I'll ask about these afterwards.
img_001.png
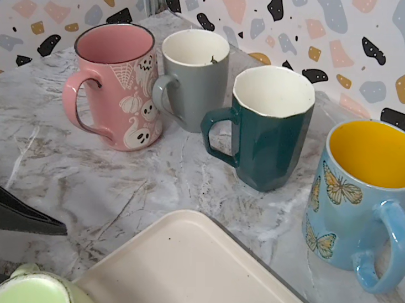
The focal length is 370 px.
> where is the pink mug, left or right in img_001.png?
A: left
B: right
A
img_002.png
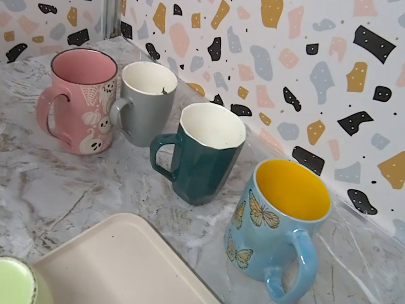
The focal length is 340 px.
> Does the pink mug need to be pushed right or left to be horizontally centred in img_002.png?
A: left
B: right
B
